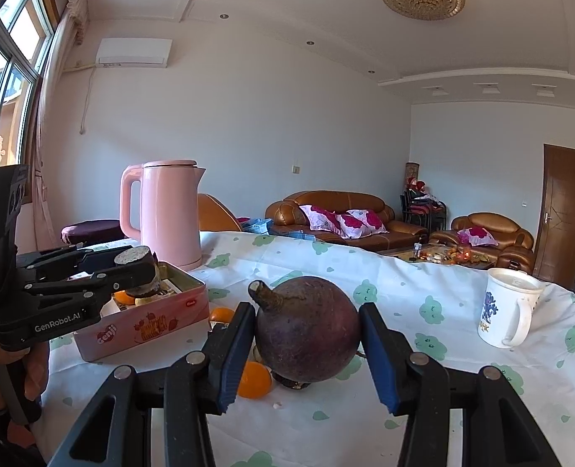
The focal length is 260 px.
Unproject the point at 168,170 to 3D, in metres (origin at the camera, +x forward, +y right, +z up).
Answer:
(0.458, -0.235, 0.124)

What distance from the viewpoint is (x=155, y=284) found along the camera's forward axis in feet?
0.628

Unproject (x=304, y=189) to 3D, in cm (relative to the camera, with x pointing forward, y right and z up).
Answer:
(324.0, 20.7, 55.7)

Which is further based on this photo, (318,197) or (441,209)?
(441,209)

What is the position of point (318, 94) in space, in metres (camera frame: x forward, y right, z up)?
(3.091, 0.392, 1.882)

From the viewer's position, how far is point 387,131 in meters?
3.922

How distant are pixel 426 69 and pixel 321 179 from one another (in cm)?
240.6

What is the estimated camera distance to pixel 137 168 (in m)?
0.475

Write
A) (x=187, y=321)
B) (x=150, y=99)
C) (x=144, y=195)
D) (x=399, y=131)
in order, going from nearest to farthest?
(x=187, y=321) < (x=144, y=195) < (x=150, y=99) < (x=399, y=131)

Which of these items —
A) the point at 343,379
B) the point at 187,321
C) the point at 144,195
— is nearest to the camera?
the point at 343,379

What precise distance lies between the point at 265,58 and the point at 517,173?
155.82 inches

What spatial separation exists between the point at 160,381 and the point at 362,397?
20.1 centimetres

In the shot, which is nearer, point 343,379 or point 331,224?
point 343,379

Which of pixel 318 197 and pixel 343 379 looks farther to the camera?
pixel 318 197

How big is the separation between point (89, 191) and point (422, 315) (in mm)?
2701

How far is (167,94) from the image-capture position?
2.147 metres

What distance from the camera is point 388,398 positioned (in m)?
0.060

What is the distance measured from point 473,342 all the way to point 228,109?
9.443 feet

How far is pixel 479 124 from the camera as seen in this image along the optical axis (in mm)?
3105

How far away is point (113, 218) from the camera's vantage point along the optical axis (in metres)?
2.093

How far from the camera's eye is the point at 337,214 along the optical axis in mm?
2885

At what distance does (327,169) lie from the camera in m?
3.381

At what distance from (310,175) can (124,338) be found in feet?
10.431
